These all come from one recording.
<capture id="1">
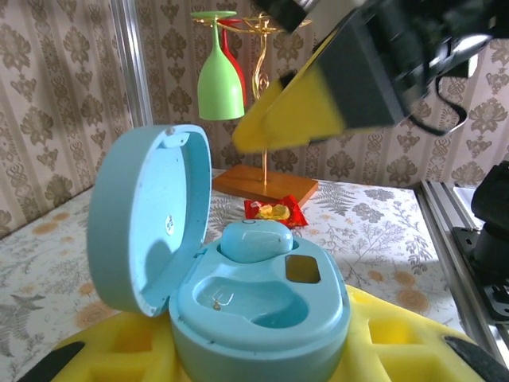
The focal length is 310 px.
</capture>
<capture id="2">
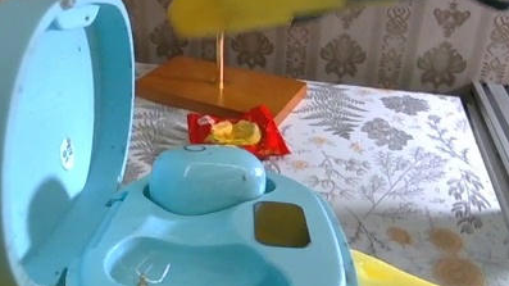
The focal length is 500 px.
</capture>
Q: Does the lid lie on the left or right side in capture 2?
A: Left.
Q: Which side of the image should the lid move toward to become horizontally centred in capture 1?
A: Right.
